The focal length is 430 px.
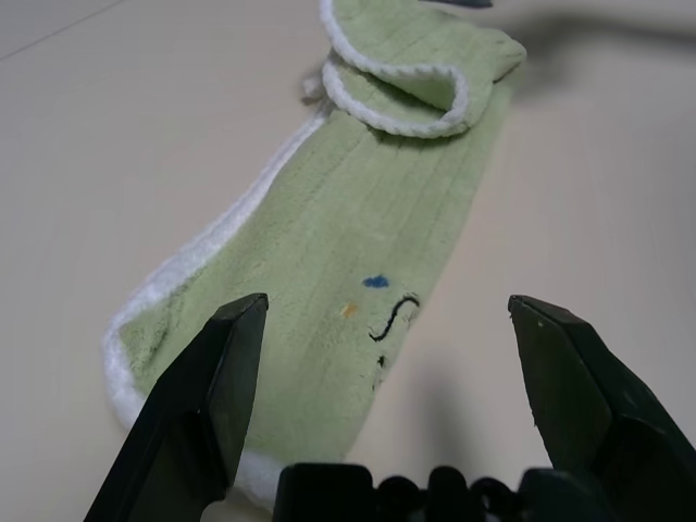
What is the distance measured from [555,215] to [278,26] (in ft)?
0.975

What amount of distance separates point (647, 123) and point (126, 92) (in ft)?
1.230

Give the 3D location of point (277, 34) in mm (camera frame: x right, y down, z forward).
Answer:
(-63, -205, 375)

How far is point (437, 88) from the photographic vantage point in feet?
0.803

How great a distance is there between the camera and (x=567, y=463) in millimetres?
87

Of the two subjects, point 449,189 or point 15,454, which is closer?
point 15,454

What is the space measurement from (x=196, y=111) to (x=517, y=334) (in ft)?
0.880

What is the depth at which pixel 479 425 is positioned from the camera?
169 mm

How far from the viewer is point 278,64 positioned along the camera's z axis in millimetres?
341

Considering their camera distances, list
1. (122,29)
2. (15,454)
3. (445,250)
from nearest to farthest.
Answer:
(15,454) → (445,250) → (122,29)

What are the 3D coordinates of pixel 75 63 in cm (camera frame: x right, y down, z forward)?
(-21.7, -16.1, 33.7)

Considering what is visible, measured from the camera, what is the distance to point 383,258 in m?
0.199

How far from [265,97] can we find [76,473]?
0.835 feet

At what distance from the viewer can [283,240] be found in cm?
20.0

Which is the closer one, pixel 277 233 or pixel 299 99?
pixel 277 233

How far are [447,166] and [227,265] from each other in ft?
0.430

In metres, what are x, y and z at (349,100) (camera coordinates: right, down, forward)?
(0.000, -0.096, 0.248)

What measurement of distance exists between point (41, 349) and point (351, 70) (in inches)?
8.48

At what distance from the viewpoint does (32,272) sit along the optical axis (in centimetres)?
20.9

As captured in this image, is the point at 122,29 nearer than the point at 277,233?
No

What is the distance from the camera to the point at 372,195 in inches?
9.05

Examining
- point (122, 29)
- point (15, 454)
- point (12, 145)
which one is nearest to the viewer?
point (15, 454)

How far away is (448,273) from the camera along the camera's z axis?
21.5 cm
